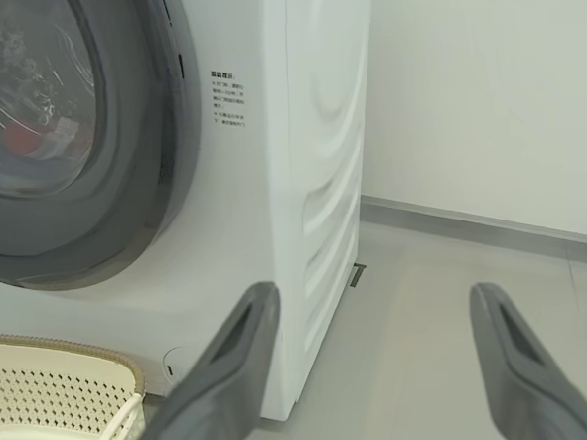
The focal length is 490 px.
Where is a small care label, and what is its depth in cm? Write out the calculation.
Location: (224, 87)
Endpoints: (226, 72), (229, 126)
Size in the image = sqrt((229 - 226)**2 + (126 - 72)**2) = 54 px
Physical size ~ 4.5 cm
Distance = focal length * physical size / size in the image = 490 * 4.5 / 54 = 40.8 cm
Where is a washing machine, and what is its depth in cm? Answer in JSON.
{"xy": [71, 61], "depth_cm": 44.4}
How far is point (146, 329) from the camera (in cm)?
58.6
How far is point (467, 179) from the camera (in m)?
1.021
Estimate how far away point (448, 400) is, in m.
0.720
